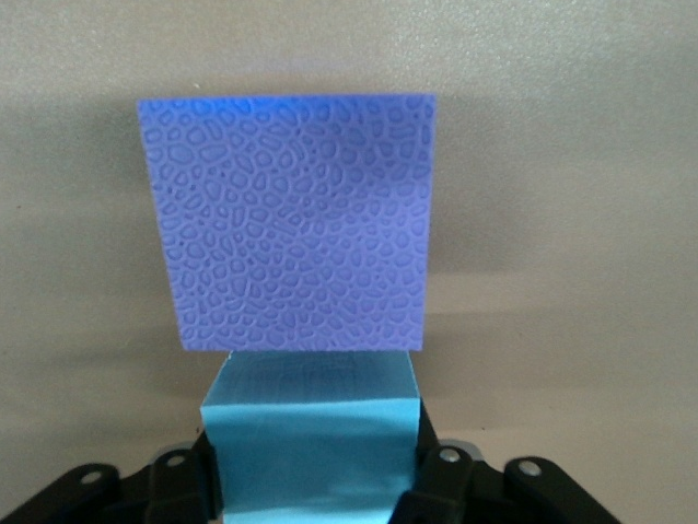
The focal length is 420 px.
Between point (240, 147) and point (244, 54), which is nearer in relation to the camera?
point (240, 147)

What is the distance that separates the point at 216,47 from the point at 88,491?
0.419 feet

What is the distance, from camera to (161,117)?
8.8cm

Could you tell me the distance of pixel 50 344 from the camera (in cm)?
17.7

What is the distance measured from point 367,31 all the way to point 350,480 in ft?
0.446

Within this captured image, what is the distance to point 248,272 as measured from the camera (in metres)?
0.100

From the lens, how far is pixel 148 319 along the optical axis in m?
0.171

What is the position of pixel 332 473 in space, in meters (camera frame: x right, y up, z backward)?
(-0.005, -0.062, -0.124)

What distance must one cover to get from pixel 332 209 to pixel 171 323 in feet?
0.360

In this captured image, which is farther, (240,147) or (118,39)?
(118,39)

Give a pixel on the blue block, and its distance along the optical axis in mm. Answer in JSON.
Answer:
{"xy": [310, 437], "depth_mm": 120}

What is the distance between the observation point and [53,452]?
0.201m

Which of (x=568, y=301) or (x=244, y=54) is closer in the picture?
(x=244, y=54)

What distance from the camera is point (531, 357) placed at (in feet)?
0.566

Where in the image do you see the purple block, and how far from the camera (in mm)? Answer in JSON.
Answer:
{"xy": [294, 217], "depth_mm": 95}

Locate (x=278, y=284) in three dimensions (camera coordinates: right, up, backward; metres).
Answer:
(-0.017, -0.005, -0.101)

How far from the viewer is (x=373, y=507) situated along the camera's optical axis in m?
0.127

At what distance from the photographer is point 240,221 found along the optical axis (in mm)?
96

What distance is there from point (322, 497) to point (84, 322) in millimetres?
120
